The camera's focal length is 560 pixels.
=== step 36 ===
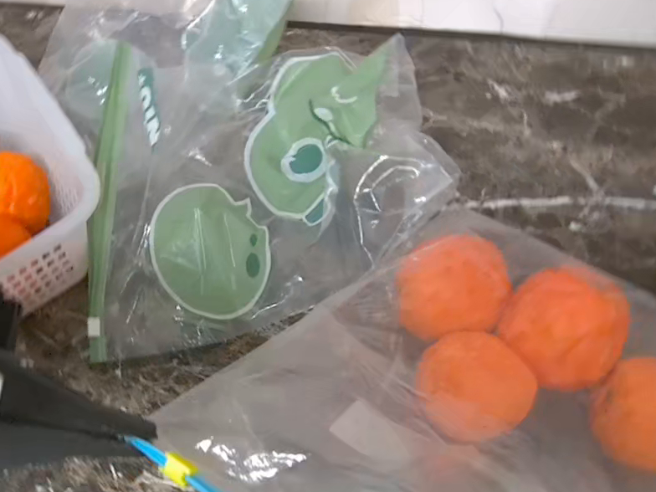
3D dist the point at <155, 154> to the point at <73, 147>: 7 cm
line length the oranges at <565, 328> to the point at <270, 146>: 27 cm
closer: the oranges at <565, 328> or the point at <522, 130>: the oranges at <565, 328>
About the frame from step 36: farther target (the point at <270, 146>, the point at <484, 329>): the point at <270, 146>
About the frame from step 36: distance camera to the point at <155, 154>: 46 cm
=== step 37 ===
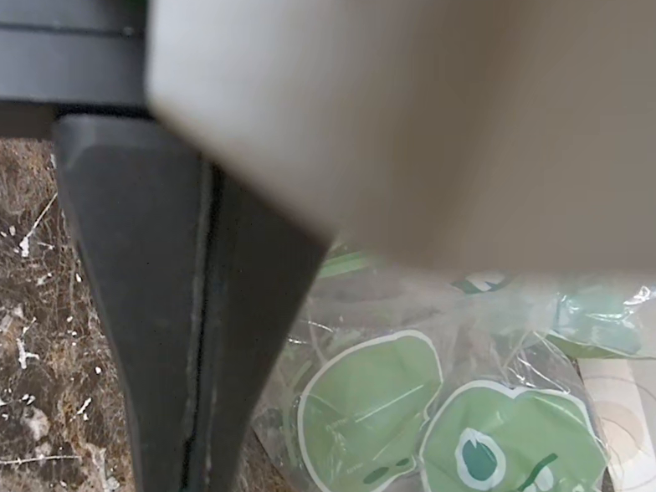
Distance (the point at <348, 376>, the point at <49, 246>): 19 cm
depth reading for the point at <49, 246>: 29 cm
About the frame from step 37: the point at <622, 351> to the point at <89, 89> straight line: 50 cm
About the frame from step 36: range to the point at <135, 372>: 43 cm
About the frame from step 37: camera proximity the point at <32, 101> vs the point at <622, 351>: the point at <32, 101>
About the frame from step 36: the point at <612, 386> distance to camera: 41 cm
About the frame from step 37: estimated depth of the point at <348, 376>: 35 cm
